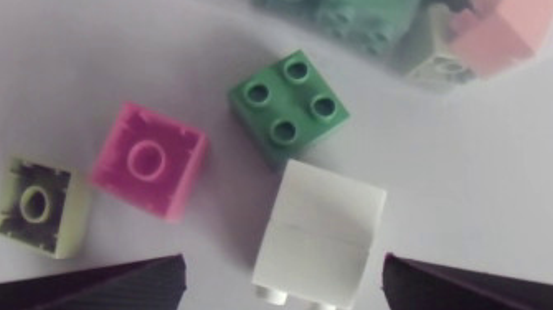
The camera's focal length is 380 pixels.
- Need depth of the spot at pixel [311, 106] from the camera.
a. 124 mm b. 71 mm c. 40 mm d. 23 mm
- a
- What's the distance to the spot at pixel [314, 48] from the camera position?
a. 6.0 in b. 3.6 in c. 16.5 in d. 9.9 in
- a
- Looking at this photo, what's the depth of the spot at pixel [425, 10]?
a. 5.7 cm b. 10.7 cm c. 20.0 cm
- b
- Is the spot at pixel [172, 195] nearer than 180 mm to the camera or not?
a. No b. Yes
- b
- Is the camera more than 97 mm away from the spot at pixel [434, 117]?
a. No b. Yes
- b
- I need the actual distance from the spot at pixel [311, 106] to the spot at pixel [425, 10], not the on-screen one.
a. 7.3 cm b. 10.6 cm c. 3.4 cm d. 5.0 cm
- d
